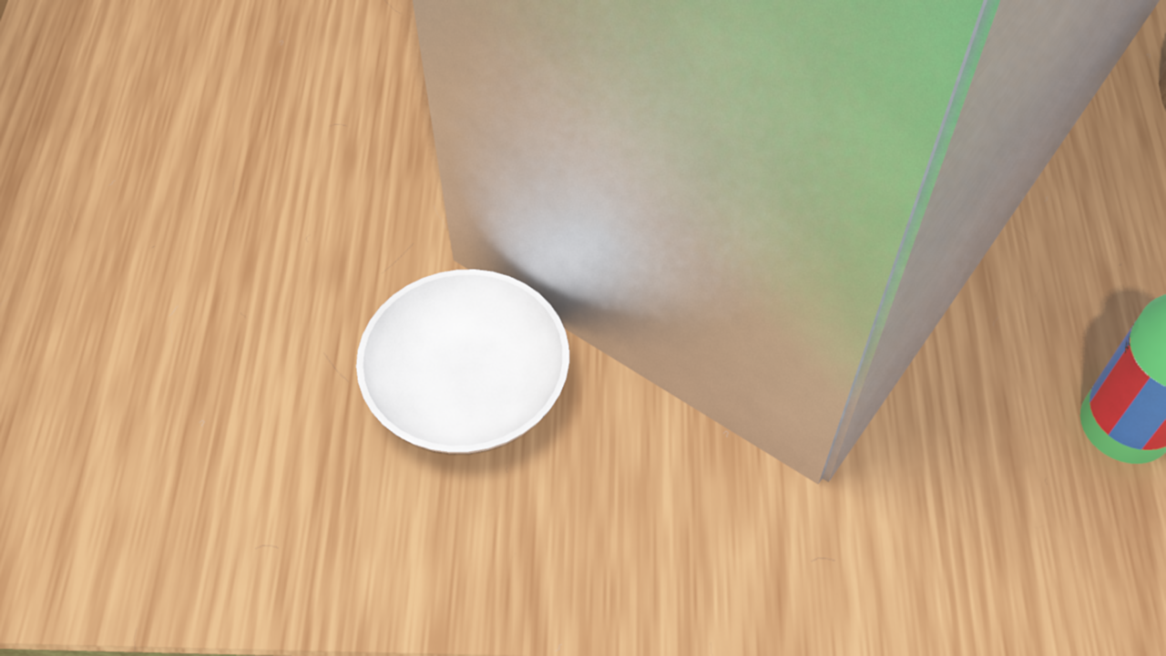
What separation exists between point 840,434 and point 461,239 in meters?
0.22

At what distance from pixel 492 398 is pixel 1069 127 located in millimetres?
363

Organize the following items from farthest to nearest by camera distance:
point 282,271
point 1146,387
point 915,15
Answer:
point 282,271, point 1146,387, point 915,15

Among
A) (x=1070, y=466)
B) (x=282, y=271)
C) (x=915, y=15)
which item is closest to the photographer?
(x=915, y=15)

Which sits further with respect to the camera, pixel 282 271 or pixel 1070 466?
pixel 282 271

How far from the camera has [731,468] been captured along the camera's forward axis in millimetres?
629

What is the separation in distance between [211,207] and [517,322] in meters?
0.19

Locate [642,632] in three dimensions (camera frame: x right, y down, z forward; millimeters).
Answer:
(27, 138, 586)

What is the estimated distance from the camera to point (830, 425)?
57.7 cm

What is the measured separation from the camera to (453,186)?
0.64 metres

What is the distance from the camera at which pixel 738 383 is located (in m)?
0.60

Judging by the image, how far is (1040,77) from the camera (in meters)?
0.52

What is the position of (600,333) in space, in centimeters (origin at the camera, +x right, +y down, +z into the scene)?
(0.9, 0.3, 65.1)

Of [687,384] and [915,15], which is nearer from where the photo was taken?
[915,15]

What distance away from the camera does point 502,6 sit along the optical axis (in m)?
0.50

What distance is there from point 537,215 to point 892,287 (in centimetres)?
18.5

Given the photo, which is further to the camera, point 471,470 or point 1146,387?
point 471,470

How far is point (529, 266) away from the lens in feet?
2.12

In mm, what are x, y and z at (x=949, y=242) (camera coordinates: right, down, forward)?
(154, -36, 544)

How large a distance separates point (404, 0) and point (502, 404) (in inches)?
11.70

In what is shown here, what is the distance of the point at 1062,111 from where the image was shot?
2.146 feet

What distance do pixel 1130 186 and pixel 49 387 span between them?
59.1cm

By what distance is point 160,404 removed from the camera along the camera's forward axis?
2.134 feet
